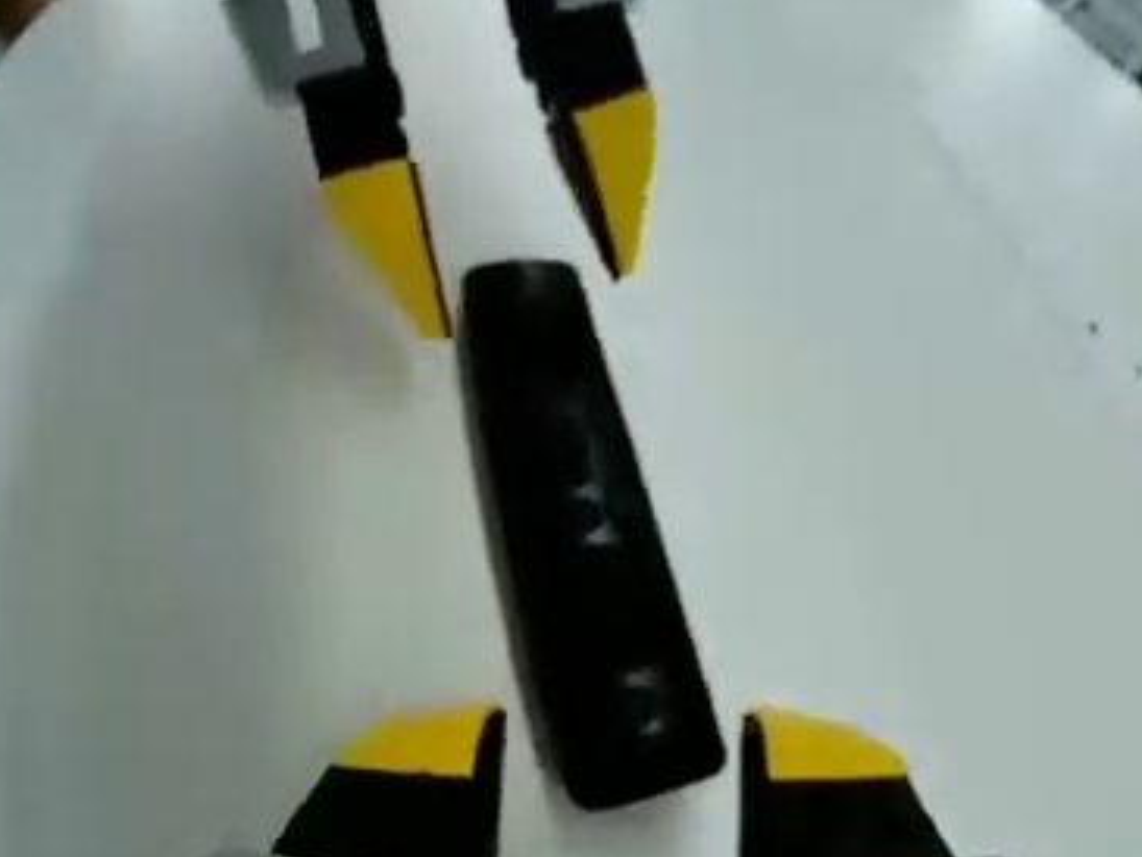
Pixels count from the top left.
What does the long black remote control measure across? Tell me briefly. Probably around 4.1 centimetres.
From the camera, how far is the long black remote control? Tell me briefly. The long black remote control sits about 14.1 centimetres away.
